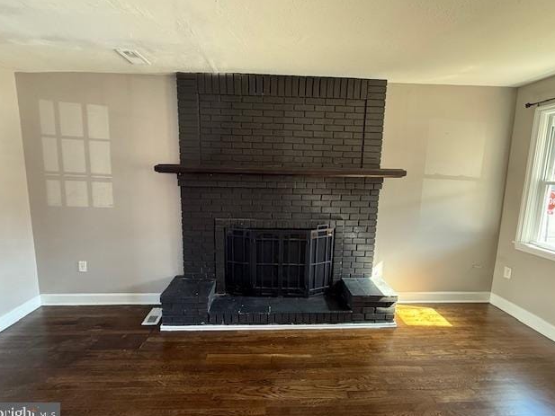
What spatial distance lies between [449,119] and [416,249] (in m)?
1.35

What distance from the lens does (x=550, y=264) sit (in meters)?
2.37

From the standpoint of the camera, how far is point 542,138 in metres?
2.48

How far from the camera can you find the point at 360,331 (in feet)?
7.90

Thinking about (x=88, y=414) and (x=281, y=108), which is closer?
(x=88, y=414)

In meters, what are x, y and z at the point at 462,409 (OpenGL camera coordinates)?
(1.10, -1.20, -1.60)

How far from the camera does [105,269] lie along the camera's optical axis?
2.74m

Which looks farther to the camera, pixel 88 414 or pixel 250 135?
pixel 250 135

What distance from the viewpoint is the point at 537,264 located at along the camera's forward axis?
2481mm

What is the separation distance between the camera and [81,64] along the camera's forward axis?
7.42ft

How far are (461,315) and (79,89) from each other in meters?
4.21

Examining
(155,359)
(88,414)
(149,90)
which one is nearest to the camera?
(88,414)

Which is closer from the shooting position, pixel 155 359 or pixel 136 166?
pixel 155 359

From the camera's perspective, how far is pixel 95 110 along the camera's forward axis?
8.27ft

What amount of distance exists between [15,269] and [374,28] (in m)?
3.46

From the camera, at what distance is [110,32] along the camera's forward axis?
1699 mm

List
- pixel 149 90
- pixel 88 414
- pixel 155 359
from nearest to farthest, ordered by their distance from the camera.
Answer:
pixel 88 414 < pixel 155 359 < pixel 149 90

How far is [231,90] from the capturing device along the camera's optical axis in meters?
2.50

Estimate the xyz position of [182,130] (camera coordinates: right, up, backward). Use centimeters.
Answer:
(-89, 72, -254)

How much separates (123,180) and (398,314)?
3005 mm

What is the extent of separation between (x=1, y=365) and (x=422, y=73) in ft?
12.8

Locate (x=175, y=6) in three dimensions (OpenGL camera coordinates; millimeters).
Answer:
(-526, 1045, -1419)

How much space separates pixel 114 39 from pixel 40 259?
223 cm
